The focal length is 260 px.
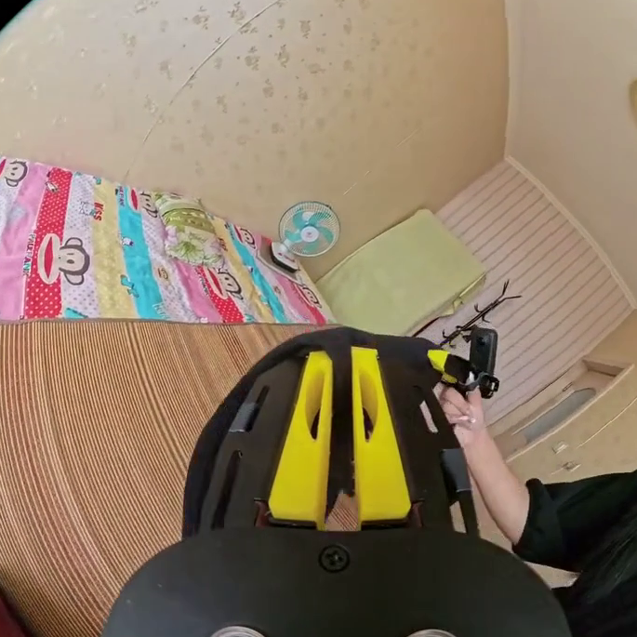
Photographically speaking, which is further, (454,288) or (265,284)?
(454,288)

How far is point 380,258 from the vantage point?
250.7cm

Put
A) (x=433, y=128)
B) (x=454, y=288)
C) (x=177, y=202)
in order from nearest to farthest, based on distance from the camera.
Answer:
(x=177, y=202) → (x=433, y=128) → (x=454, y=288)

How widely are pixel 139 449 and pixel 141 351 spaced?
0.838ft

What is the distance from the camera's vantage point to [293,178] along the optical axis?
150.6 centimetres

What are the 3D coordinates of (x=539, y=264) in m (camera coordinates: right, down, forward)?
(2.302, -0.664, 2.122)

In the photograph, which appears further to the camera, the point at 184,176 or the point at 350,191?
the point at 350,191

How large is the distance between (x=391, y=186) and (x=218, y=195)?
4.566ft

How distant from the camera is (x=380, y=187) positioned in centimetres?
196.5

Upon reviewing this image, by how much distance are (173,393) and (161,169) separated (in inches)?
41.36

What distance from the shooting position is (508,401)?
222.4 centimetres

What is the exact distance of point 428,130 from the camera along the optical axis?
63.72 inches

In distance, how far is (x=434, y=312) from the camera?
92.92 inches

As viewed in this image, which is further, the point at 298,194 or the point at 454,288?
the point at 454,288

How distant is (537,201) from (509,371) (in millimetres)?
1957

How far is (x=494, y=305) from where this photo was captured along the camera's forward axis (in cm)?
227.7

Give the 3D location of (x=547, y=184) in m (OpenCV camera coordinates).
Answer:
(2.326, -1.538, 1.901)

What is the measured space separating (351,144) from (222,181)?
0.829 meters

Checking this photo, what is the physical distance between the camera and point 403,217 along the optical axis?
8.130 feet

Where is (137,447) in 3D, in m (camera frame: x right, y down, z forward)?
(-0.384, 0.247, 0.425)

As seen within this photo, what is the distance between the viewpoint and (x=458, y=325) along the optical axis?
2.440 m

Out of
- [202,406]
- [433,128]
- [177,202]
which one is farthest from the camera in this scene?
[433,128]

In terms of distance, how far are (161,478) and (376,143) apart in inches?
79.56
